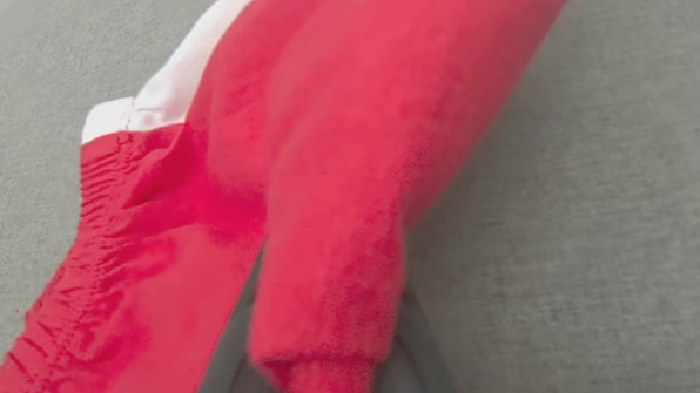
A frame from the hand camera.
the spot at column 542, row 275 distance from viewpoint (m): 0.133
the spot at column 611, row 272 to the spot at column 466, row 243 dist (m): 0.033
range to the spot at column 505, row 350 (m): 0.130
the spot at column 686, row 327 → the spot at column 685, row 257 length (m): 0.014
